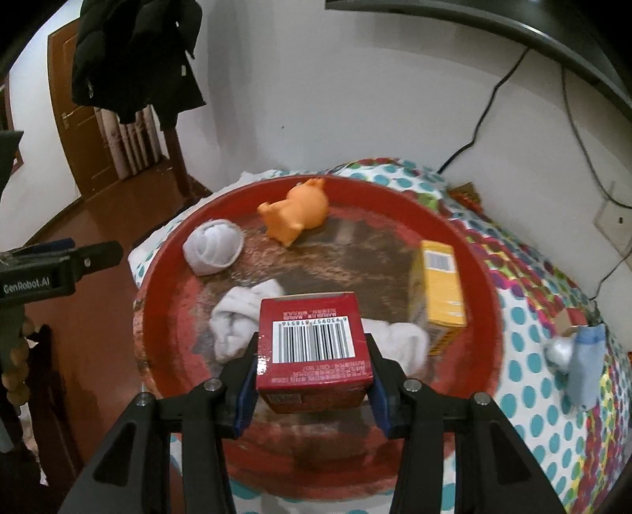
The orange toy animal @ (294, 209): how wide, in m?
~0.053 m.
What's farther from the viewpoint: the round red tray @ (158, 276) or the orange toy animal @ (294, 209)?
The orange toy animal.
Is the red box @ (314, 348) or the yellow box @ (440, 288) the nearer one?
The red box.
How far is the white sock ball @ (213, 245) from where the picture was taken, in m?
~0.227 m.
